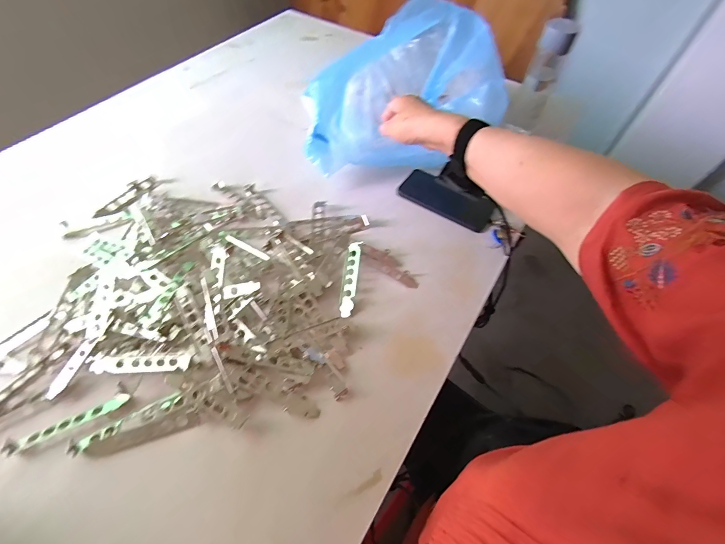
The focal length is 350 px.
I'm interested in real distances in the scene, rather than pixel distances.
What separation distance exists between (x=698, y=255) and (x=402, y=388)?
1.012 feet

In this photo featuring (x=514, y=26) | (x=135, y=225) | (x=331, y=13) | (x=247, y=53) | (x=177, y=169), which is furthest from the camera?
(x=331, y=13)

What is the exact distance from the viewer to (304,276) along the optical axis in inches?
20.15

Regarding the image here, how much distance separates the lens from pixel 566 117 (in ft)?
2.401

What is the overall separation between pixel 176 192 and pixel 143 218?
0.348 ft

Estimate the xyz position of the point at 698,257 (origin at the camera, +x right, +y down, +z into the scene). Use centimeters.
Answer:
(22.2, -0.9, 23.0)

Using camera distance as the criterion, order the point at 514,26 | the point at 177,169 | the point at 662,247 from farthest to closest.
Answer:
the point at 514,26
the point at 177,169
the point at 662,247

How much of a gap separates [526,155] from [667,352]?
216 millimetres

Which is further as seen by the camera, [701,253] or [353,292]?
[353,292]

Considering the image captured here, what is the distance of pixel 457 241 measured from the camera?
1.881 feet

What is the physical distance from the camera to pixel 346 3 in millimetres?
1455

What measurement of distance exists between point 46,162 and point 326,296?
0.785 m

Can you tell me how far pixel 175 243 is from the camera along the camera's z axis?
0.533 m

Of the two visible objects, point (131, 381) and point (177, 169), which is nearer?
point (131, 381)

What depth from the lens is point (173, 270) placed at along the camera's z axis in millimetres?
505

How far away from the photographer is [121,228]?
21.79 inches

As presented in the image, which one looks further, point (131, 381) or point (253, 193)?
point (253, 193)

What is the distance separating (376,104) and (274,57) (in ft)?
1.478

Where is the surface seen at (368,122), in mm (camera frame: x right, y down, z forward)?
(11, -287, 668)

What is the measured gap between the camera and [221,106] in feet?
2.767

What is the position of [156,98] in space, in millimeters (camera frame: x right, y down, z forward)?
(-502, -423, 850)

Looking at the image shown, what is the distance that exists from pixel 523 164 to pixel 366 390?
314 mm

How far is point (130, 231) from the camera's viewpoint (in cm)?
54.9
